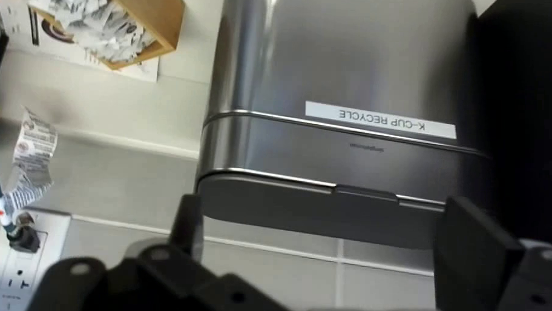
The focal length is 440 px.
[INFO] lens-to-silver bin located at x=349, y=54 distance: 36.7 cm
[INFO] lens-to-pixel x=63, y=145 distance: 52.5 cm
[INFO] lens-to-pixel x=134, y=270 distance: 11.1 cm
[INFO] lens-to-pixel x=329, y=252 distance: 56.4 cm
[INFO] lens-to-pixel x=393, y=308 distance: 55.6 cm
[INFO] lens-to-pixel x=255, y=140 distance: 32.0 cm
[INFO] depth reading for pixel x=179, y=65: 58.0 cm
